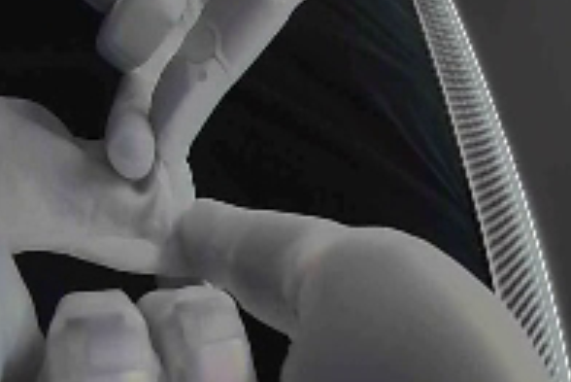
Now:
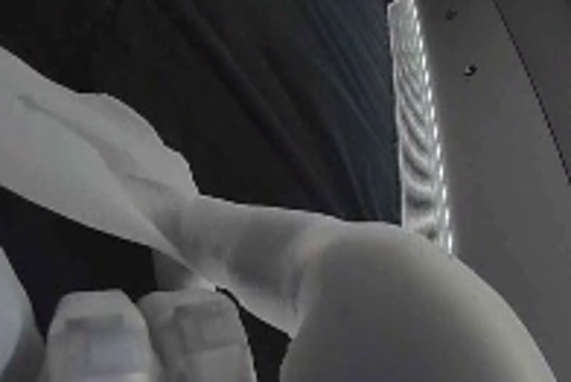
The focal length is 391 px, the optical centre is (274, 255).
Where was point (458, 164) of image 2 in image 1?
[497, 69]
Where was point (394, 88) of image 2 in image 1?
[417, 12]
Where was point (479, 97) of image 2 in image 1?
out of view
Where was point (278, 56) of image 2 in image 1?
[305, 55]
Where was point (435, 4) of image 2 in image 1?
out of view
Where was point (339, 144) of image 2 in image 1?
[382, 105]
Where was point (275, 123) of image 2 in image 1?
[321, 124]
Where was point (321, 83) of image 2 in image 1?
[350, 54]
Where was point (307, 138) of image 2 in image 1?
[353, 119]
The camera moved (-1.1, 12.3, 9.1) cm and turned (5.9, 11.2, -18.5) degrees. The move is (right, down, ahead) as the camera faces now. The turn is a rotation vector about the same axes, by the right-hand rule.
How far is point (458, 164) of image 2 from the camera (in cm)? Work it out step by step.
Same point in image 1: (497, 69)
Lens distortion: too large to triangulate
Depth by eye ≈ 168.1 cm
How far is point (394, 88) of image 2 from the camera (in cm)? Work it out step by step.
Same point in image 1: (417, 12)
Lens distortion: too large to triangulate
Depth by eye ≈ 212.5 cm
